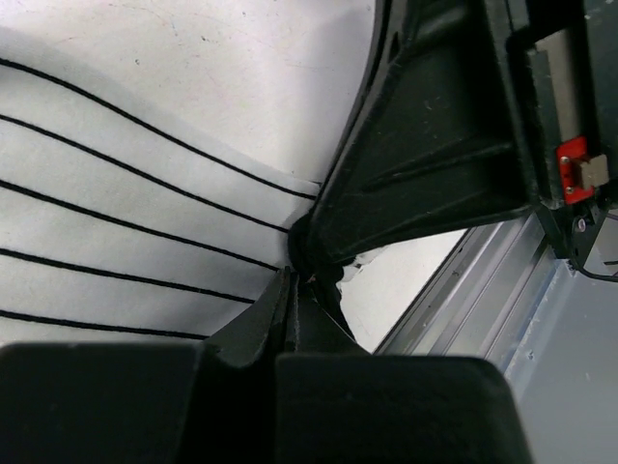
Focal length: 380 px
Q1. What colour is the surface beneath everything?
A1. Whitish, with small dark specks.

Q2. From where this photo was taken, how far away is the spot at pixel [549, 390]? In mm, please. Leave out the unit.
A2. 253

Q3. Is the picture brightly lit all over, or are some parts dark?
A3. Some parts are dark, especially the bottom edge.

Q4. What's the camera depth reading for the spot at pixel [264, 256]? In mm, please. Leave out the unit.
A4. 154

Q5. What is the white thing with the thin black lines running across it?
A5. It looks like a piece of soft white fabric with black stripes.

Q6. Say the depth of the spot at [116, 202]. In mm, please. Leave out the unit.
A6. 126

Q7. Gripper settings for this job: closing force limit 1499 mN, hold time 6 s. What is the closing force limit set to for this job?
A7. 1499 mN

